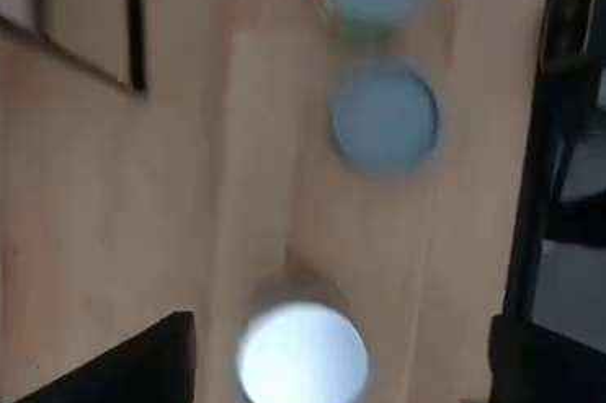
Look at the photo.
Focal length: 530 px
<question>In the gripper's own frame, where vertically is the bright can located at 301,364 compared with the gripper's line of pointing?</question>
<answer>Target offset 8.4 cm down.</answer>
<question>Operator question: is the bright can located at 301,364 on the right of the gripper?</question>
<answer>no</answer>
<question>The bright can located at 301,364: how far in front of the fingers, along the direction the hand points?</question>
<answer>Estimated 12.5 cm.</answer>
